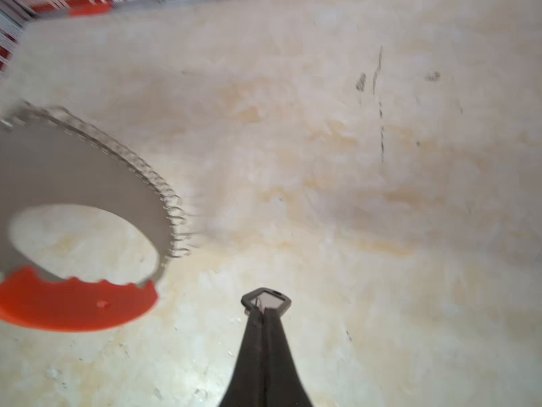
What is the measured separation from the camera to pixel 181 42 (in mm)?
366

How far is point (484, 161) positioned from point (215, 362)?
13.06 inches

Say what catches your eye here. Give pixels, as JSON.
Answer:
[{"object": "black-framed tag", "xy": [266, 300]}]

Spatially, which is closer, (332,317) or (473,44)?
(332,317)

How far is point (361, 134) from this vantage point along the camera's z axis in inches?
10.38

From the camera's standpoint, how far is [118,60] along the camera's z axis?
390 millimetres

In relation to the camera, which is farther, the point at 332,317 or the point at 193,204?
the point at 193,204

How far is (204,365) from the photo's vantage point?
0.787 ft

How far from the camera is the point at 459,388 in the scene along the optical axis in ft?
0.644

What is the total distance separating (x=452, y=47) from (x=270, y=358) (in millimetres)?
356

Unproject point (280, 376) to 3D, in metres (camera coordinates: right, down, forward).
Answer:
(0.003, 0.044, 0.063)

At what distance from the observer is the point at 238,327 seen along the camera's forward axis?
0.794ft

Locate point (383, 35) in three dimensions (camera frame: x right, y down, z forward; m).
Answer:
(0.141, -0.199, 0.289)

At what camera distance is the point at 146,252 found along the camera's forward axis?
28.7cm

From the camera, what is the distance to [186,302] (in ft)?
0.852

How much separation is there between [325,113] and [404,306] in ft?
0.690

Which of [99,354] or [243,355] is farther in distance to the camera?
[99,354]
